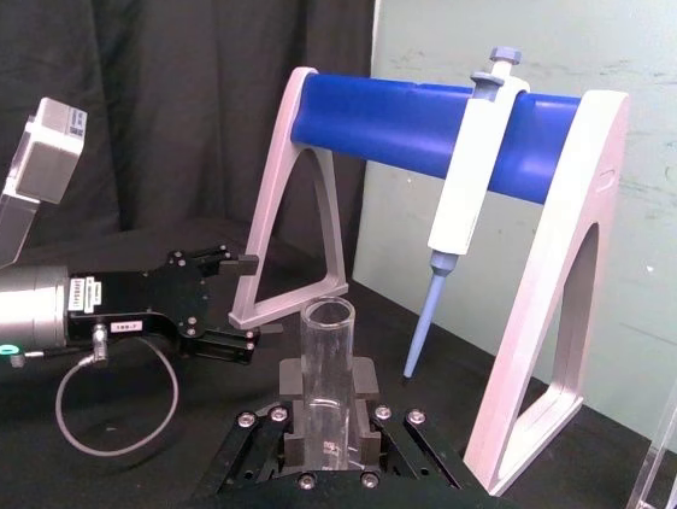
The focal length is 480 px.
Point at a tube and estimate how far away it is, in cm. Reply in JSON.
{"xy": [322, 411], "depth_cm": 14.3}
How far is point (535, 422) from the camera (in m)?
0.39
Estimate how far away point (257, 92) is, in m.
0.84
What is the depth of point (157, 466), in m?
0.35
